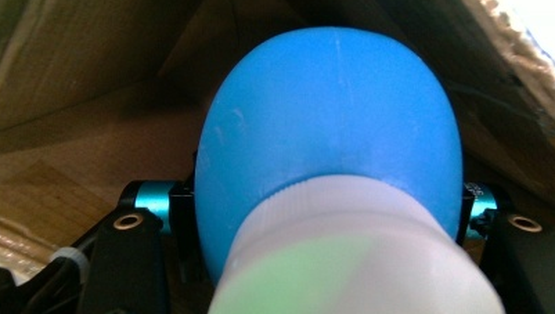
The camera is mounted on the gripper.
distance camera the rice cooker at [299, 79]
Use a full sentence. I can't answer that: there isn't a rice cooker in the photo.
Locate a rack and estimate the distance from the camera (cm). I can't spot any rack.
How far away does the point at [123, 136] sit from the point where this was shot? Use a full sentence. The scene depth at the point at [123, 136] is 11.6 centimetres.
Report the depth value at the ribbed white cap at [348, 270]. Use a full sentence. The distance between the lens and the ribbed white cap at [348, 270] is 4.9 centimetres.
